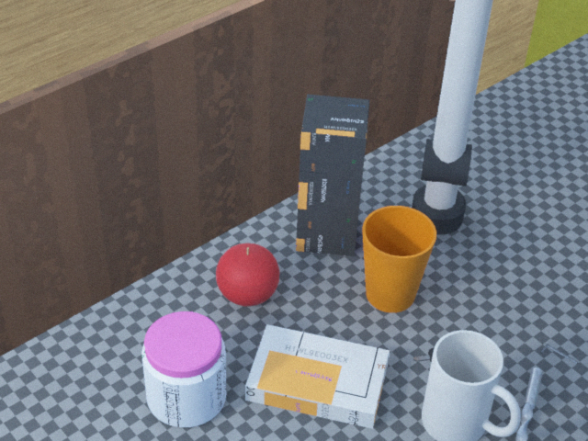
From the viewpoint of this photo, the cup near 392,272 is 4.1 ft away.
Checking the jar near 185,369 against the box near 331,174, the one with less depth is the jar.
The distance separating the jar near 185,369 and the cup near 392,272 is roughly 0.9 ft.
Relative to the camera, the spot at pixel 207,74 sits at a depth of 5.2 ft.
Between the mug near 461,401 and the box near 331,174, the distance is 1.0 ft.
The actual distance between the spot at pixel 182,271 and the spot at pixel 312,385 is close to 0.8 ft.
